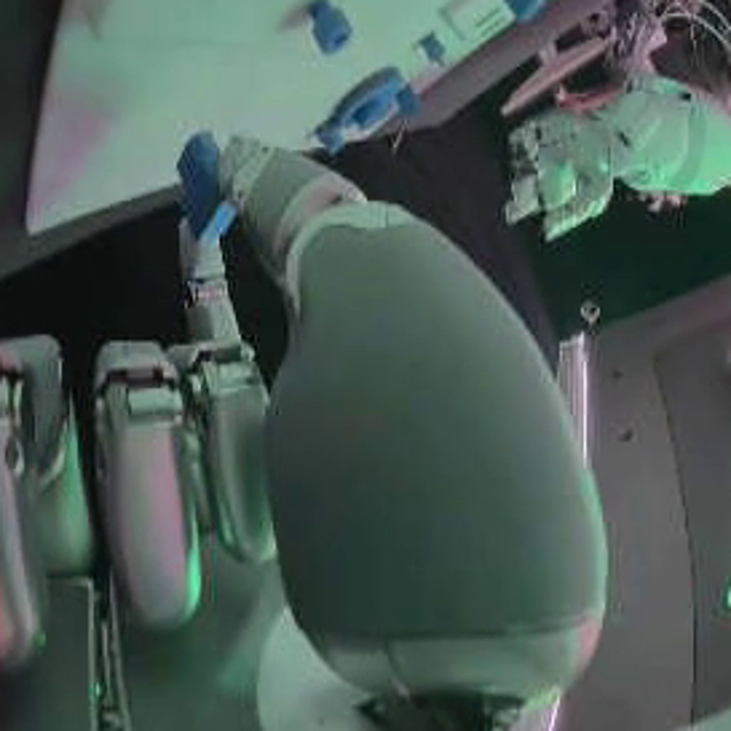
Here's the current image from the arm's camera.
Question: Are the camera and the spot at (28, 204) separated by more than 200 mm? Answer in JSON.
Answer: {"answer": false}

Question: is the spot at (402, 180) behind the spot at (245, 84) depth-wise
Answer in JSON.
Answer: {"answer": true}

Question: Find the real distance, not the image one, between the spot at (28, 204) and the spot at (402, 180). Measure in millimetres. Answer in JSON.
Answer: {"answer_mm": 1143}

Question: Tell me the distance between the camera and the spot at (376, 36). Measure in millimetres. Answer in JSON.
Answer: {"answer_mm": 174}

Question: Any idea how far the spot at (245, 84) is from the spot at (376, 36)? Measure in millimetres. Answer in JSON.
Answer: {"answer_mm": 84}

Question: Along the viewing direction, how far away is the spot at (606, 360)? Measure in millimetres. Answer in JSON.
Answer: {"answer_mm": 2591}

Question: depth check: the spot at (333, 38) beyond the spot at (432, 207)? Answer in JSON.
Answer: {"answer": false}

